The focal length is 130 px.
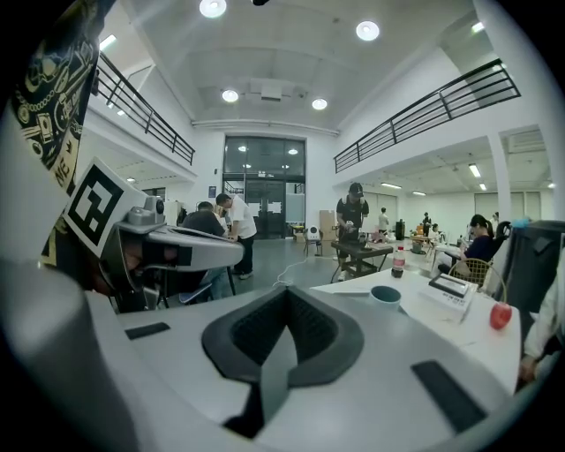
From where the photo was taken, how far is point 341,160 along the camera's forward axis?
5.015m

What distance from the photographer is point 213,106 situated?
3.590 metres

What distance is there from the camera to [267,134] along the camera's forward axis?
497.8 cm

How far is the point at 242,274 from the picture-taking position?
2.037m

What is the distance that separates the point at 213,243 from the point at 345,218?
6.456 feet

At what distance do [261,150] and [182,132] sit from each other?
10.262 ft

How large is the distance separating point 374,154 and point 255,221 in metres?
4.732

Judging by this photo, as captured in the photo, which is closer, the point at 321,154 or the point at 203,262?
the point at 203,262

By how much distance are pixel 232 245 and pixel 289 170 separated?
5750mm

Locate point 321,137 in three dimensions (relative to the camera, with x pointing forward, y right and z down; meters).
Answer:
(5.265, 1.561, -3.797)

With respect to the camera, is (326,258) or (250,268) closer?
(250,268)

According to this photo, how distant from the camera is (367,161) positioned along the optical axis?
11.305ft

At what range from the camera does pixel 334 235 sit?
5415mm

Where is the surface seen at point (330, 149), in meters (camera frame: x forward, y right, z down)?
(5.379, 1.959, -3.251)

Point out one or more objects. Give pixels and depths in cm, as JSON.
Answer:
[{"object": "cup", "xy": [384, 296], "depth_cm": 28.0}]

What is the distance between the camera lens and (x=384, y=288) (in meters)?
0.280

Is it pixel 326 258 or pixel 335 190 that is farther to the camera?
pixel 335 190

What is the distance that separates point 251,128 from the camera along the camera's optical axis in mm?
4722
